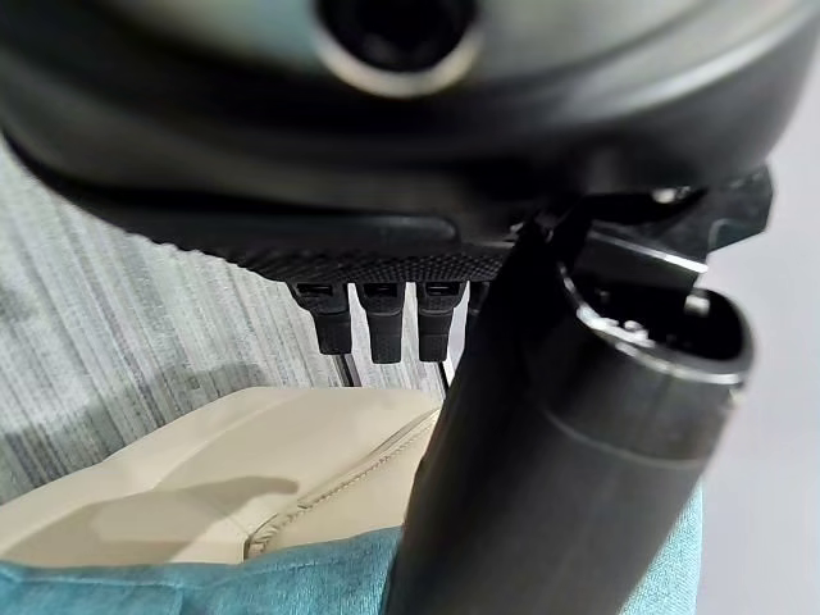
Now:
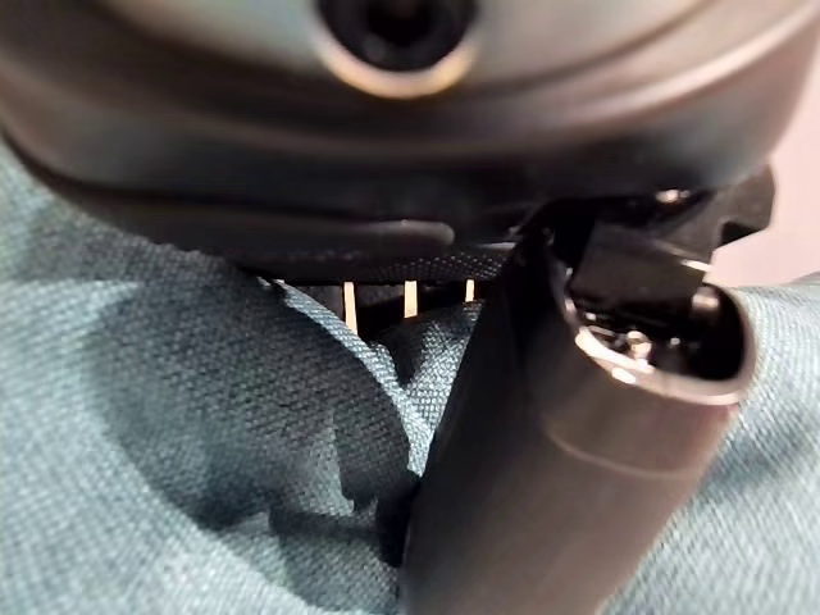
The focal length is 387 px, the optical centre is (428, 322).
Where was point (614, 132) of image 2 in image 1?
on the gripper
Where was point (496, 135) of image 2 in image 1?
on the gripper
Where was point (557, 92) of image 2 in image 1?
moved
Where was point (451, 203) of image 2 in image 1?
on the gripper
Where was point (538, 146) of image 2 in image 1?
on the gripper
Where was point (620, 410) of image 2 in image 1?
on the gripper
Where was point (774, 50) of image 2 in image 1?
on the gripper
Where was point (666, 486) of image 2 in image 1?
on the gripper
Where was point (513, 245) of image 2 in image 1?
on the gripper
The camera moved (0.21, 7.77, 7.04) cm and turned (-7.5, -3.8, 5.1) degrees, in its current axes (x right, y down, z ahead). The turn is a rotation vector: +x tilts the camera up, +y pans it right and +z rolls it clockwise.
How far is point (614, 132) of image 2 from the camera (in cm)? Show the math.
Same point in image 1: it moves with the camera, so can't triangulate
Depth by eye ≈ 5.4 cm
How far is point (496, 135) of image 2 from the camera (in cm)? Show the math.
Same point in image 1: it moves with the camera, so can't triangulate
Depth by eye ≈ 5.4 cm
